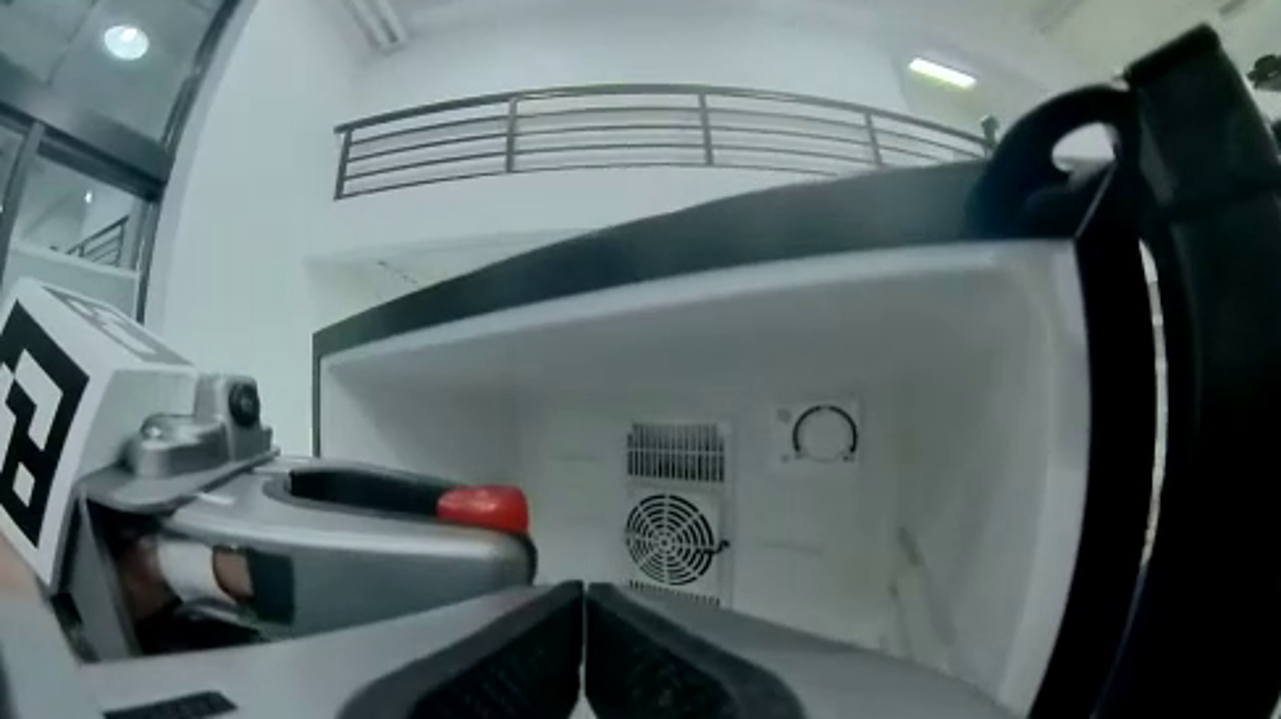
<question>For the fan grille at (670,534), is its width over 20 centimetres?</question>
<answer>no</answer>
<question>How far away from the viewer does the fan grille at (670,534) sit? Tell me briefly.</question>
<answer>In camera coordinates, the fan grille at (670,534) has a depth of 32.0 centimetres.</answer>
